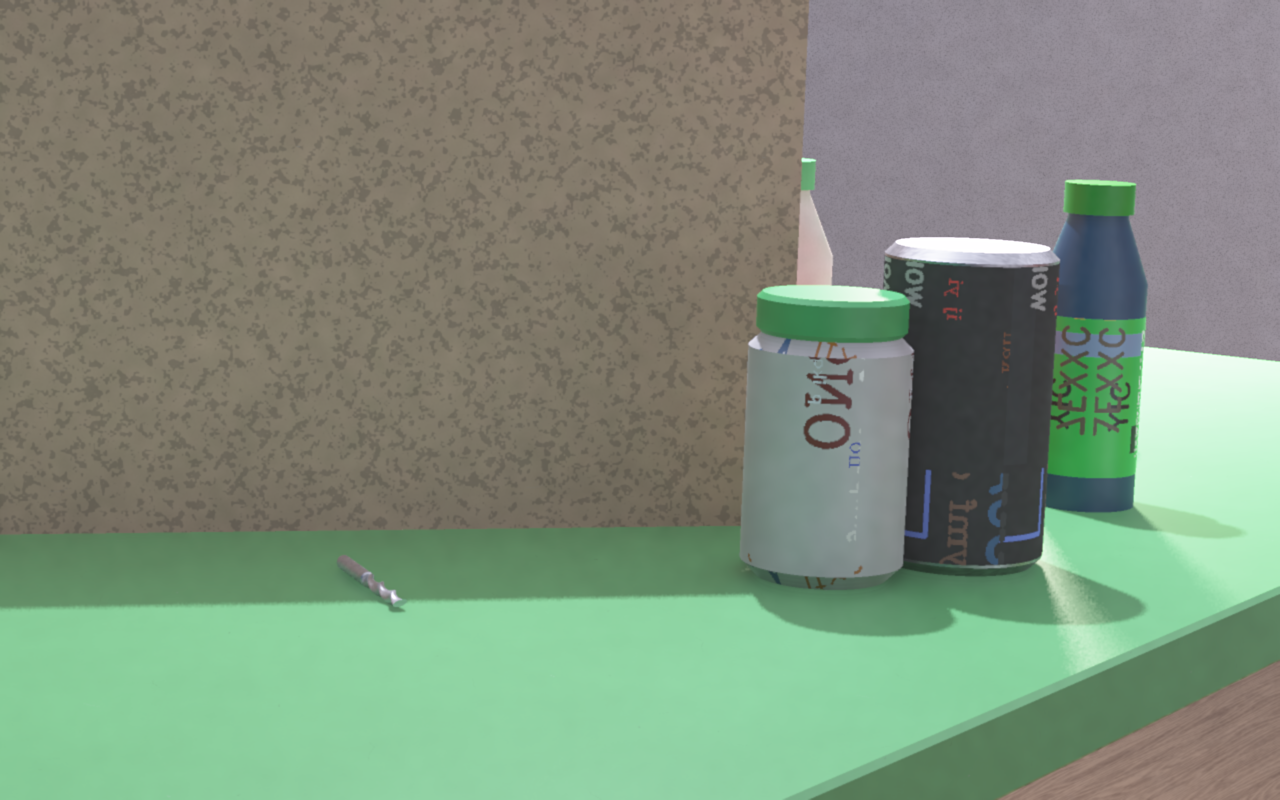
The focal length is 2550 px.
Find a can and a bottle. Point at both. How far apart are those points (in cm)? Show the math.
Can: pixel (977, 400), depth ≈ 94.2 cm
Bottle: pixel (1097, 352), depth ≈ 108.1 cm
Offset across the image ≈ 7.2 cm
Depth offset = 108.1 - 94.2 = 13.9 cm
Total distance = √(offset across the image² + depth offset²) = √(7.2² + 13.9²) = 15.7 cm
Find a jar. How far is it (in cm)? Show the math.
Pixel: (826, 437)
Edge pixels: (820, 589), (833, 286)
Apparent size = √((833 - 820)² + (589 - 286)²) = 303 px
Physical size ≈ 11.0 cm
Depth = focal length × physical size / apparent size = 2550 × 11.0 / 303 = 92.6 cm
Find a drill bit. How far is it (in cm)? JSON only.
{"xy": [369, 580], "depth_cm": 89.5}
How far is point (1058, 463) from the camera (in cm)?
109.3
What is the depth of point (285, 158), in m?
0.972
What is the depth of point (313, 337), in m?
0.985
